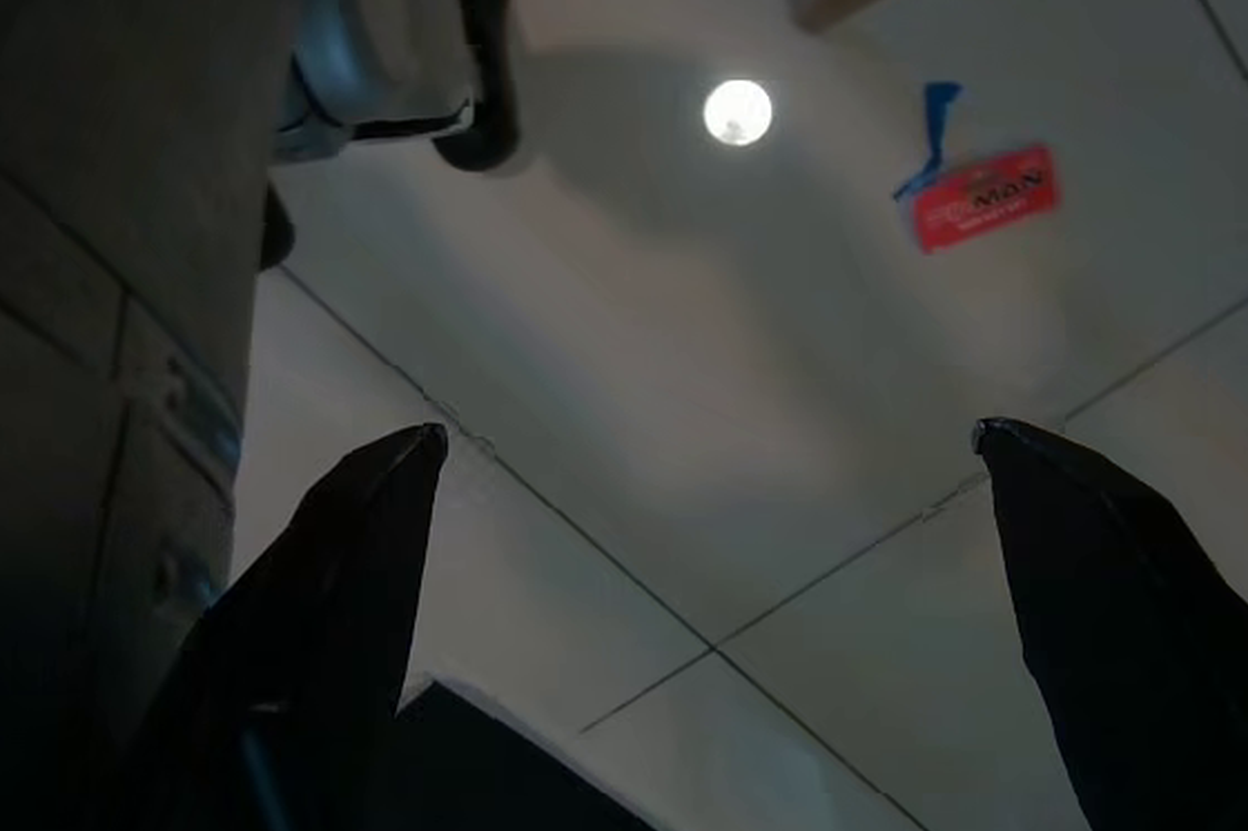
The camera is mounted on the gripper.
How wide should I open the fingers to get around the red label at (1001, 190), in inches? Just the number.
2
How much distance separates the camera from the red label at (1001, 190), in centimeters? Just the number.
59
